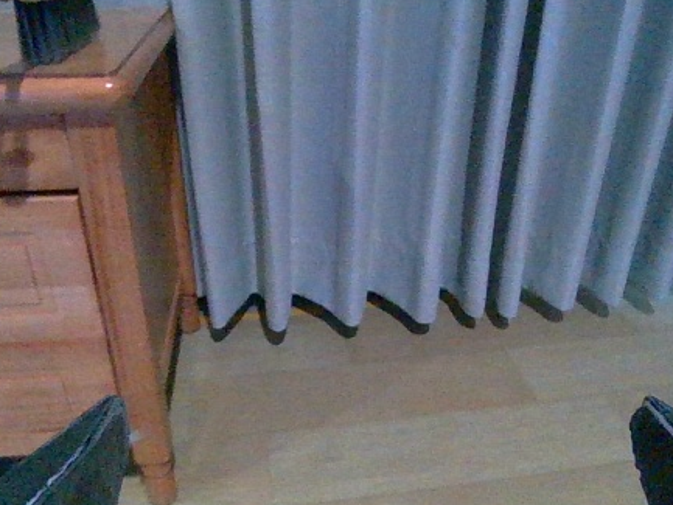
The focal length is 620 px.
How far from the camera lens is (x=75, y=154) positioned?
0.50 meters

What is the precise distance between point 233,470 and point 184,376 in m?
0.24

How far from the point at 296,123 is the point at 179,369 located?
0.45m

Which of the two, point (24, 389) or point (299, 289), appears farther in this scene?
point (299, 289)

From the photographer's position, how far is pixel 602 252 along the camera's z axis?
3.371 feet

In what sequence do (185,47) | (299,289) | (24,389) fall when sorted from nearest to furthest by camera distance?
1. (24,389)
2. (185,47)
3. (299,289)

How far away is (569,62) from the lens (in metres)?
0.89

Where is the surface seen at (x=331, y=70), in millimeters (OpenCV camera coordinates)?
(-7, -245, 848)

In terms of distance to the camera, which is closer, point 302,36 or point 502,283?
point 302,36

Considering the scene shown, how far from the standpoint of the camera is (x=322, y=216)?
0.93 m

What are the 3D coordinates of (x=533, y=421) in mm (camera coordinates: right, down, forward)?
(290, 250, 905)

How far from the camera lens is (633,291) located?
1.19 m

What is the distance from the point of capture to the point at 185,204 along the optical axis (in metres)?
0.92

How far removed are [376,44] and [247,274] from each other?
39.1 cm

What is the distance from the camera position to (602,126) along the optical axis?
2.905 ft

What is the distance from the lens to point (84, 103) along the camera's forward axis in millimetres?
470

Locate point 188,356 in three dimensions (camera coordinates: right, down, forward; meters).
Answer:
(-0.252, 0.178, 1.045)

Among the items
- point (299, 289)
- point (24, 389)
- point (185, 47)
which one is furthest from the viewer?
point (299, 289)

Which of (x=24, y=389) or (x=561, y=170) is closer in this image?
(x=24, y=389)

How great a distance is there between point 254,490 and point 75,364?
0.31m

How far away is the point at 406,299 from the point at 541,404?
0.863 ft

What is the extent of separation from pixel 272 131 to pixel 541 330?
23.93 inches

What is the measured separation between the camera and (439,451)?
84.6 cm
